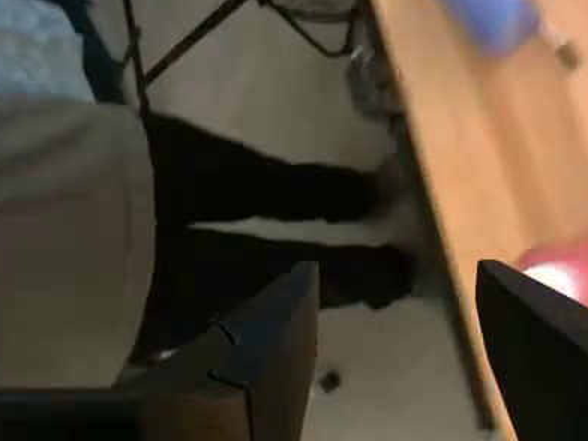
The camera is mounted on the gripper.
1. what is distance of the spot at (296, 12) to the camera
1.4 m.
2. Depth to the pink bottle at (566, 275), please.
0.2 m.
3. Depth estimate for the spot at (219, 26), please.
2.0 m.
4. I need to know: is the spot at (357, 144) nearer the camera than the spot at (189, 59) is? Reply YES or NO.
YES.
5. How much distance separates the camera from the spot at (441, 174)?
0.4 m.
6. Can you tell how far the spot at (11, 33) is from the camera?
2.2 m.
